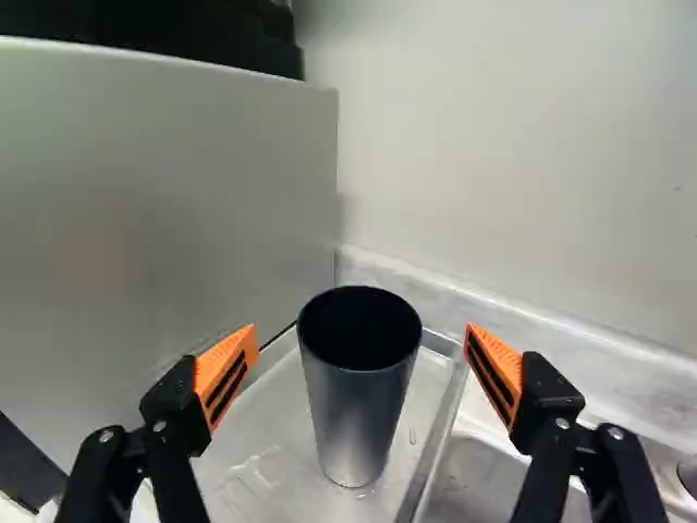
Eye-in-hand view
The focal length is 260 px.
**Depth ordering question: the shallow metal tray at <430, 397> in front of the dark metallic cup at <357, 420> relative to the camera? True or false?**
false

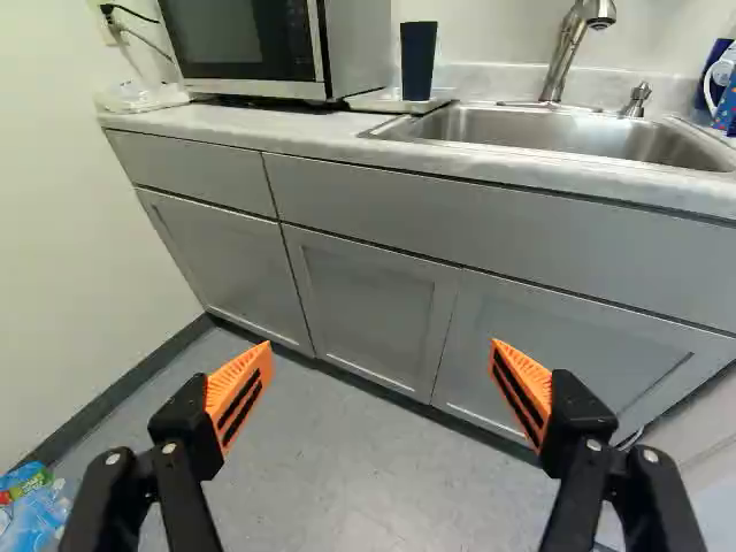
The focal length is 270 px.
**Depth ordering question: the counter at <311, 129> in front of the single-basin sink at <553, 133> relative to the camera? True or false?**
true

